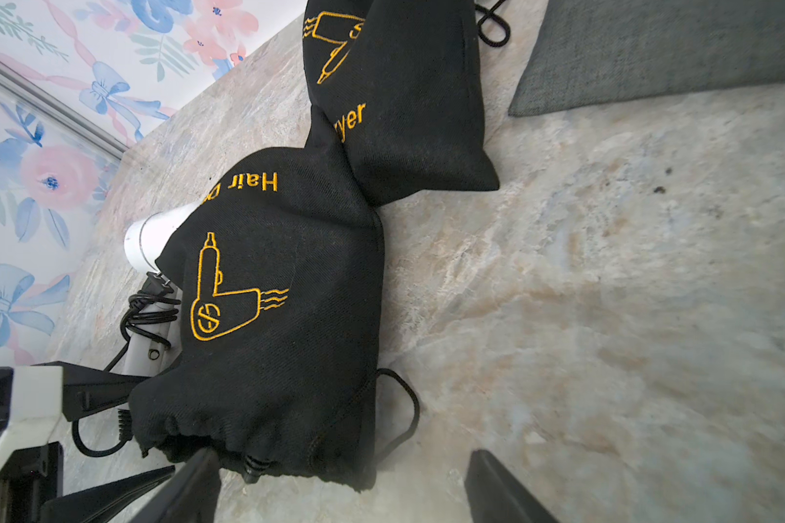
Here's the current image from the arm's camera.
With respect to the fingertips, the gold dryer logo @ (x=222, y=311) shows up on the left side of the frame.
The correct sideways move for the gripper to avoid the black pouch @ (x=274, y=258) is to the right.
